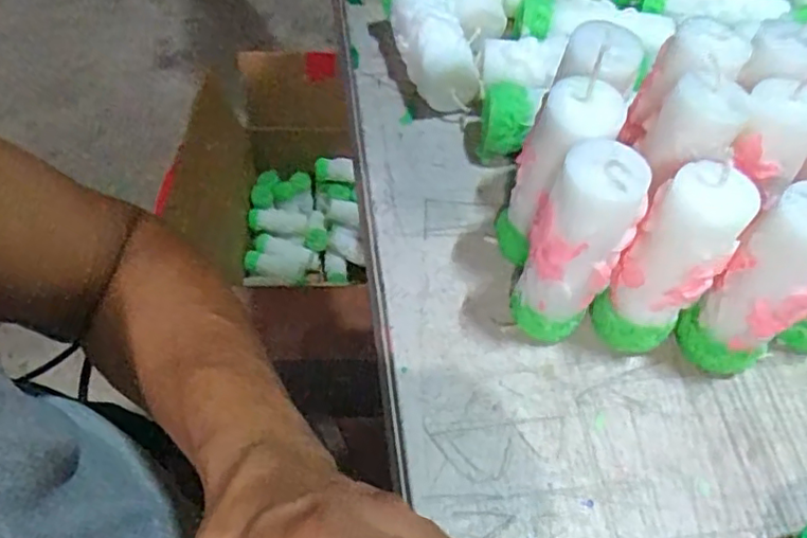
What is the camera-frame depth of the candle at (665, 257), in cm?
31.3
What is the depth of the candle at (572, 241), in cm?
31.5
